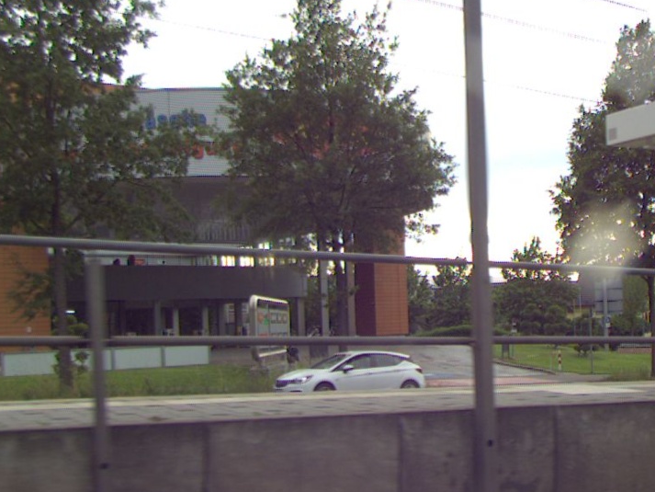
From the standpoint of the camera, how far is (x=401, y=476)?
539 cm

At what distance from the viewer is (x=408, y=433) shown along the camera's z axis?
544cm

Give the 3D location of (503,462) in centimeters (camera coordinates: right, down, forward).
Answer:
(116, 135, 575)

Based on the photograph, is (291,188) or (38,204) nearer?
(38,204)

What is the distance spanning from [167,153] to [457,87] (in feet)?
71.0

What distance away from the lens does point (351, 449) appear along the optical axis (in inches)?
208

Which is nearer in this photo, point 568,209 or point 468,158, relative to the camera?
point 468,158

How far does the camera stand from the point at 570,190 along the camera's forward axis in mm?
34614

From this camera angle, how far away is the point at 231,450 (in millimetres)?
4968

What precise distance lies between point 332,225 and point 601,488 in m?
23.2

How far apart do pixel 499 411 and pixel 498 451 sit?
0.82ft

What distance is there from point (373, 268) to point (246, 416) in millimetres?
69427

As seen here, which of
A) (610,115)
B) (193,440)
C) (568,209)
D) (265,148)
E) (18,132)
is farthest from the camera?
(568,209)

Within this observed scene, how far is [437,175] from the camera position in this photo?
30.5 m

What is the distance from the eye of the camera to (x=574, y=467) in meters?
5.95

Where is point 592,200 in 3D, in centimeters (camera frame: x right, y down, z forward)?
(1021, -171, 3418)

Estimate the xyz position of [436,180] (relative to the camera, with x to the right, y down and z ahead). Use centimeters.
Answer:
(372, -209, 3051)

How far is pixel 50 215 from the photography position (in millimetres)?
25182

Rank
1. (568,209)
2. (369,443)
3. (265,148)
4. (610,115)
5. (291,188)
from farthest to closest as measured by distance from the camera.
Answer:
(568,209), (265,148), (291,188), (610,115), (369,443)

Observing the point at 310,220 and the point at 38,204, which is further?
the point at 310,220

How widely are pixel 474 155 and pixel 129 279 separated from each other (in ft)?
246

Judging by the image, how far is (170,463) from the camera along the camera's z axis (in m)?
4.80

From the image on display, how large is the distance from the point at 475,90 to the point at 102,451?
3.01m
